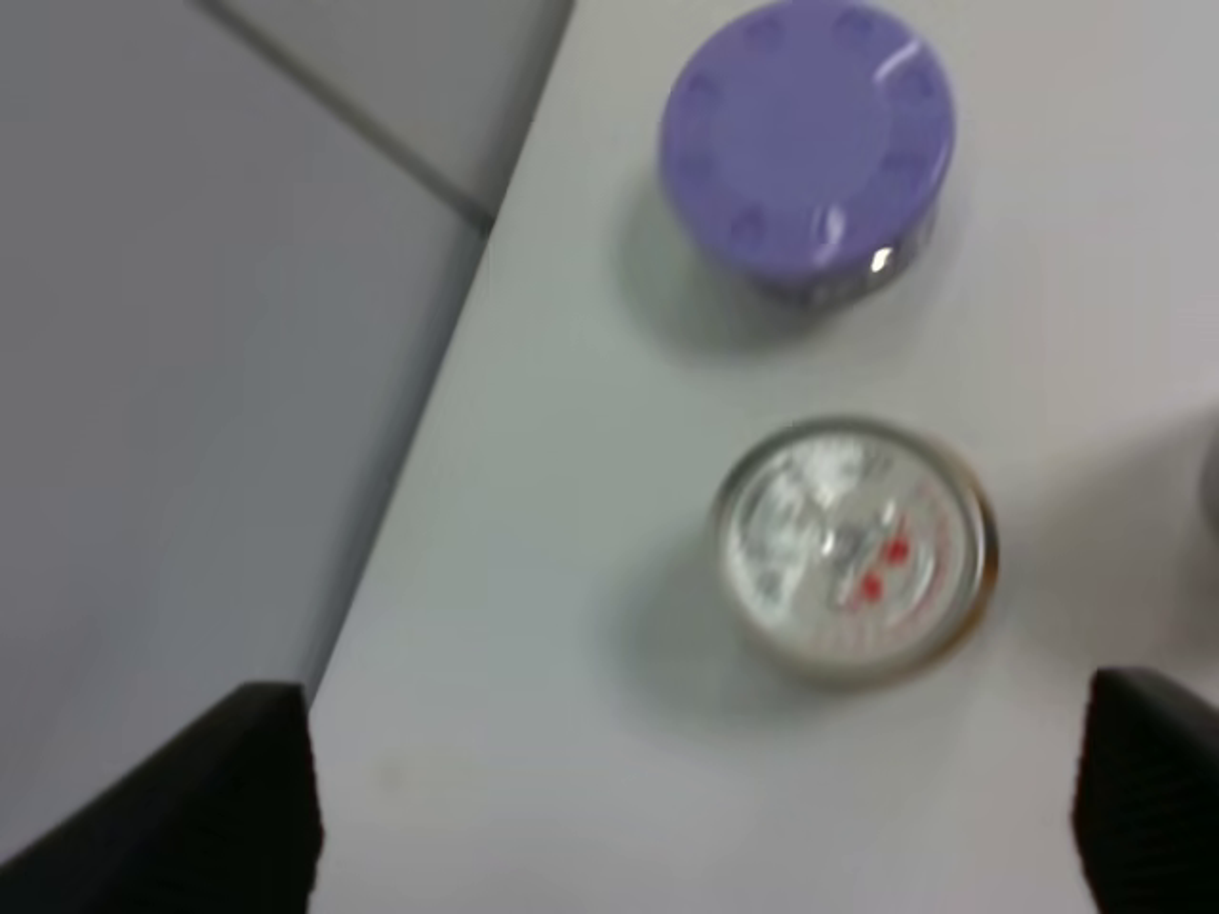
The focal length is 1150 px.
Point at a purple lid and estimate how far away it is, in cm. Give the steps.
Location: (804, 139)
Endpoints: (684, 66), (932, 212)
Size in pixels = sqrt((932 - 684)^2 + (212 - 66)^2) = 288 px
Physical size: about 7.5 cm
Depth = focal length * physical size / size in pixels = 1150 * 7.5 / 288 = 29.9 cm
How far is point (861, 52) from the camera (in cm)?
29.1
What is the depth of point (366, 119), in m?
0.356
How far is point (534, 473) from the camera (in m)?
0.358
